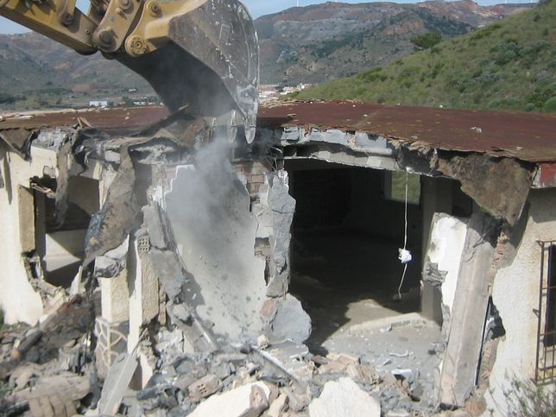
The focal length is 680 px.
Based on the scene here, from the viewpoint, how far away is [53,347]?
9.35 m

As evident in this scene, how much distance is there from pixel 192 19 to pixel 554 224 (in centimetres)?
360

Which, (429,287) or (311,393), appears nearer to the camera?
(311,393)

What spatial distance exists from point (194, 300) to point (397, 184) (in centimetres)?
1531

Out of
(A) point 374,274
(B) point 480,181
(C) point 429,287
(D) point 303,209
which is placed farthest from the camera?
(D) point 303,209

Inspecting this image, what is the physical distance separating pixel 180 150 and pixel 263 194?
1.18 m

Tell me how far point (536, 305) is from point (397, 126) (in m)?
2.24

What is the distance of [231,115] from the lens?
6.56 meters

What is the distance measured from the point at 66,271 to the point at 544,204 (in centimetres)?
896

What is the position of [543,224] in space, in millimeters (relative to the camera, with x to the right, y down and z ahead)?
(2256, 128, 5970)

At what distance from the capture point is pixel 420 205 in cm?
1267

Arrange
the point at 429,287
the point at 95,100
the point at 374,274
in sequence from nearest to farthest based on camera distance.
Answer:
the point at 429,287 < the point at 374,274 < the point at 95,100

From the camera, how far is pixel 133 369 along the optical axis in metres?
6.84

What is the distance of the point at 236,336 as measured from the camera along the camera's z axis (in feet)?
22.8

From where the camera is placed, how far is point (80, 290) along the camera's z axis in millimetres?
9567

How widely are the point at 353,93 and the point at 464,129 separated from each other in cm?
2993

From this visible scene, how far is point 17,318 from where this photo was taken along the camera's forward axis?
11.4 m

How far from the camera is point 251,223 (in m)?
7.15

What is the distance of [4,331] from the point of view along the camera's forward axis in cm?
1104

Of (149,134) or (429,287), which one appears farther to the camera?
(429,287)

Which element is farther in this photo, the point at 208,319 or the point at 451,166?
the point at 208,319

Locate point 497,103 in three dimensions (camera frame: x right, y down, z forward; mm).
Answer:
(9236, -4462, 29191)

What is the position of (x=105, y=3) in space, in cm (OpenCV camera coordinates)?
(-150, -179, 576)
